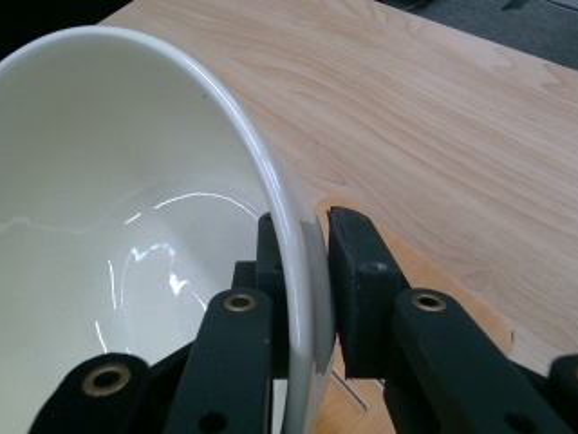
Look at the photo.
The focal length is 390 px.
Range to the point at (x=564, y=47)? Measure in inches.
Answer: Roughly 42.8 in.
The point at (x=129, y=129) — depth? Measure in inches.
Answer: Roughly 6.1 in.
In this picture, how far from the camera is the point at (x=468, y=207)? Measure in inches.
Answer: Roughly 9.9 in.
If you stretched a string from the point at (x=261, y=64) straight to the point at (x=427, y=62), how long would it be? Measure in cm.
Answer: Roughly 14.7 cm.
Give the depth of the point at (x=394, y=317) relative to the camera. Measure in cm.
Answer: Roughly 7.2 cm.
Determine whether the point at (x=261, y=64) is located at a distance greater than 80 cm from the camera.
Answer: No.
